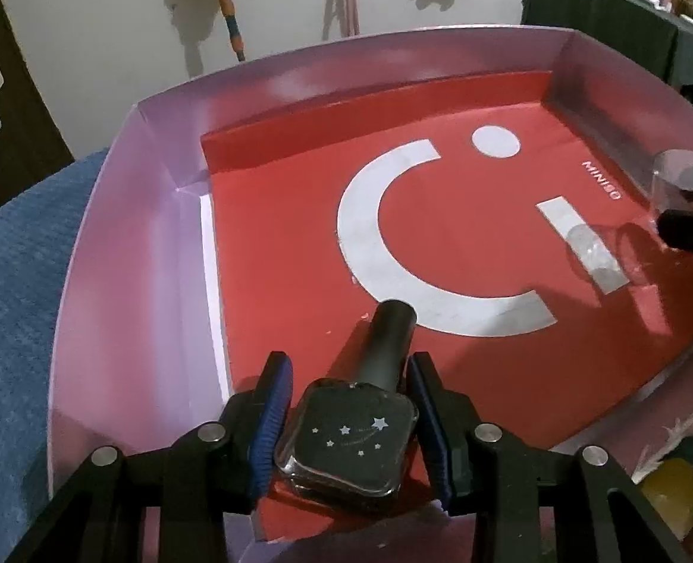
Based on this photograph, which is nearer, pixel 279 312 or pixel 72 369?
pixel 72 369

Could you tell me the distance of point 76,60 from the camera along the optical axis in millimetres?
757

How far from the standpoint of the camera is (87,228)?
0.335 feet

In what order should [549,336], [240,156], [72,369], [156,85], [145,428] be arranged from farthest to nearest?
[156,85] > [240,156] > [549,336] > [145,428] > [72,369]

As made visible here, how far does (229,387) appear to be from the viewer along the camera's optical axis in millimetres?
138

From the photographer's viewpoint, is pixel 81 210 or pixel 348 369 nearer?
pixel 348 369

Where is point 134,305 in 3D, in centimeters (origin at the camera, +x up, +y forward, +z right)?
(-1.0, 12.3, -8.0)

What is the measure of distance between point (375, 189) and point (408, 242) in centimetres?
4.0

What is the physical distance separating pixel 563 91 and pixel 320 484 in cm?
30.0

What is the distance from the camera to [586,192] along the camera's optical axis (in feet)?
0.593

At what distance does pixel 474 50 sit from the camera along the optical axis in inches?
7.67

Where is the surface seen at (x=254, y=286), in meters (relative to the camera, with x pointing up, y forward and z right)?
(-0.003, 0.165, -0.042)

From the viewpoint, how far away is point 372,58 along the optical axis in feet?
0.610

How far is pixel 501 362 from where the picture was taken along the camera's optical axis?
13.3cm

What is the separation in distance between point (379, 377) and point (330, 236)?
8.7cm

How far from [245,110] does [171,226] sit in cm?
7.8

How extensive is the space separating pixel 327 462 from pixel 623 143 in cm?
27.3

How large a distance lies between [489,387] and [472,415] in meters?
0.049

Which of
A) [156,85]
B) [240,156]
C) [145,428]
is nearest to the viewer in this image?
[145,428]

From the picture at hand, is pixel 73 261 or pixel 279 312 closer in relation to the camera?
pixel 73 261

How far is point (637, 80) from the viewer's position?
16.0cm

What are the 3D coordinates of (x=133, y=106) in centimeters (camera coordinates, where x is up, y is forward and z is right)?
(9.2, 15.6, -11.4)

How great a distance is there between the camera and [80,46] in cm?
72.7
